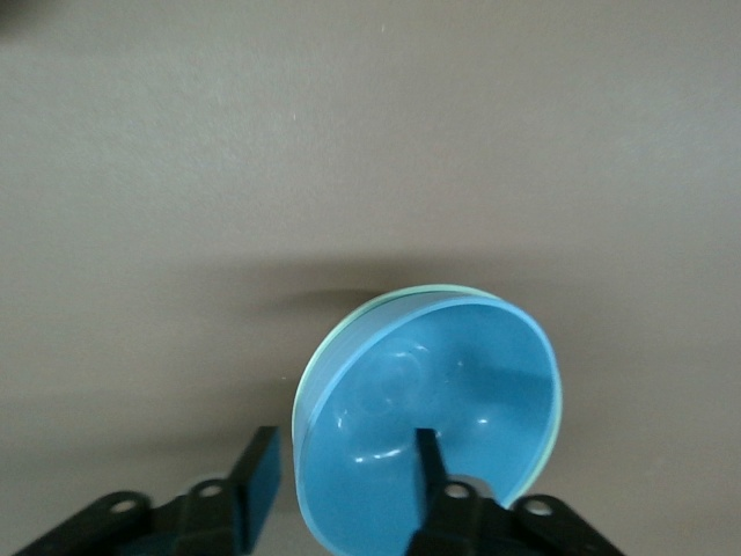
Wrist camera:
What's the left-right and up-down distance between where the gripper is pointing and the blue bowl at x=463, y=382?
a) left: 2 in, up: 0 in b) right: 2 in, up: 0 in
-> b)
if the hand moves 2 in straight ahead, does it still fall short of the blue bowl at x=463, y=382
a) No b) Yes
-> b)
